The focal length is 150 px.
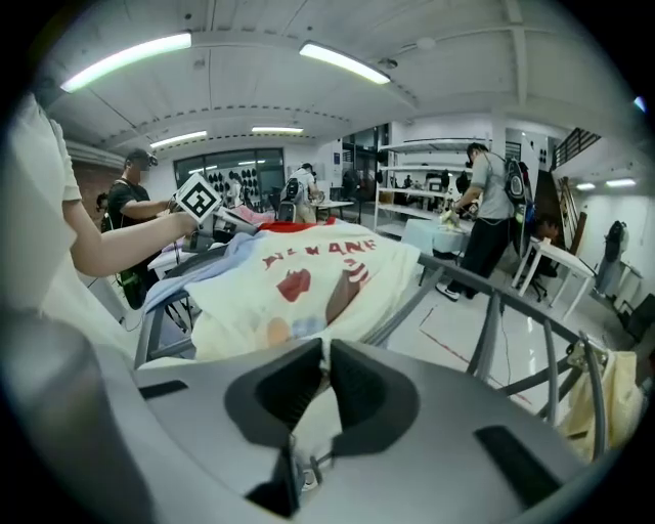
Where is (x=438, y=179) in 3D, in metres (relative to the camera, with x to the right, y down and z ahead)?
(1.761, -1.380, 2.034)

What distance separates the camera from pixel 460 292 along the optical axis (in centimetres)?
136.5

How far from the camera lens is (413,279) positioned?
179.0 centimetres

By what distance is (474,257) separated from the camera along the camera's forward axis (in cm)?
114.7

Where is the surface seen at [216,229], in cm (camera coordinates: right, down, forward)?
(-25.8, -7.7, 29.7)

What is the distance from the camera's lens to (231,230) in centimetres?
31.7

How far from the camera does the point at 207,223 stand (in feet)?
0.911

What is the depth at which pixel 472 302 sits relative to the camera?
133.7 centimetres

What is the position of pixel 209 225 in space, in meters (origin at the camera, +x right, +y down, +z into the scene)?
(-0.267, -0.084, 0.283)

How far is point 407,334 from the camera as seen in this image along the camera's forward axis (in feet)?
3.719

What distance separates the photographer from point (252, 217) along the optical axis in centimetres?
283.9

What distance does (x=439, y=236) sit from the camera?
4.385 ft
